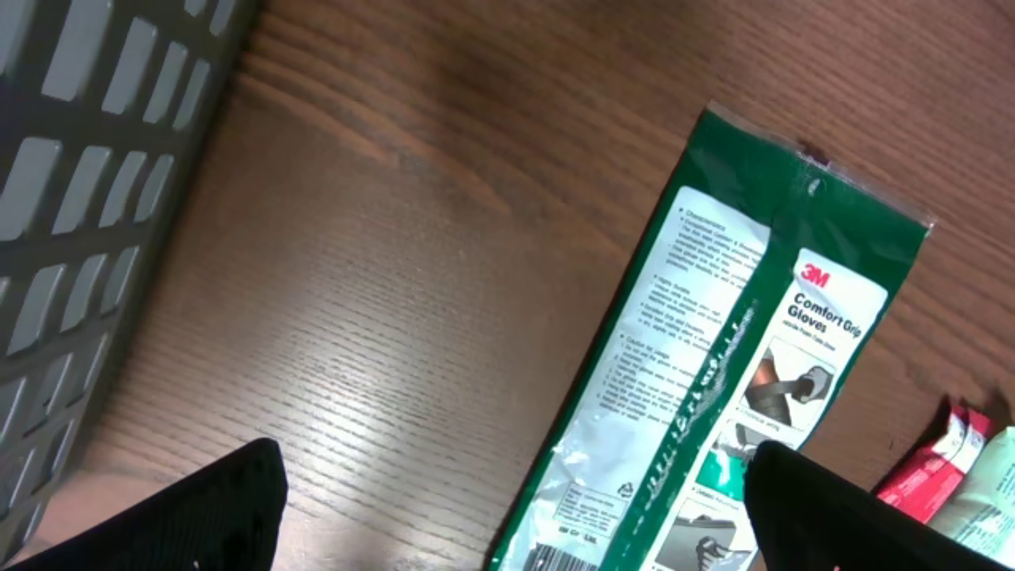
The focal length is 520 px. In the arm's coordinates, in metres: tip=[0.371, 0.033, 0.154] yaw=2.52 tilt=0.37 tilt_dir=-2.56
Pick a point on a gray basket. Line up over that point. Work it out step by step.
Gray basket: at (114, 64)
Going straight down, the gripper lands at: (464, 319)
Error right in the image ≈ -0.097 m
Error up in the image ≈ 0.087 m
Image right, in the arm's axes = (cos(yaw), sin(yaw)) = (cos(2.52), sin(2.52)) = (-0.813, 0.582)
Image up, in the arm's axes = (-sin(yaw), cos(yaw)) = (-0.582, -0.813)
Move = error right × image right + error up × image up = -0.097 × (-0.813, 0.582) + 0.087 × (-0.582, -0.813) = (0.028, -0.127) m
New position = tip + move = (0.371, 0.033) + (0.028, -0.127) = (0.399, -0.094) m
Length of the move = √(0.028² + (-0.127)²) = 0.130 m
Lined up already (within 0.02 m)? 0.130 ≥ 0.02, so no
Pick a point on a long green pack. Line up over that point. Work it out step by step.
Long green pack: at (769, 267)
Going straight down, the gripper lands at: (464, 319)
Error right in the image ≈ 0.149 m
Error up in the image ≈ 0.027 m
Image right, in the arm's axes = (cos(yaw), sin(yaw)) = (cos(2.52), sin(2.52)) = (-0.813, 0.582)
Image up, in the arm's axes = (-sin(yaw), cos(yaw)) = (-0.582, -0.813)
Move = error right × image right + error up × image up = 0.149 × (-0.813, 0.582) + 0.027 × (-0.582, -0.813) = (-0.137, 0.065) m
New position = tip + move = (0.371, 0.033) + (-0.137, 0.065) = (0.234, 0.098) m
Length of the move = √((-0.137)² + 0.065²) = 0.152 m
Lined up already (within 0.02 m)? 0.152 ≥ 0.02, so no
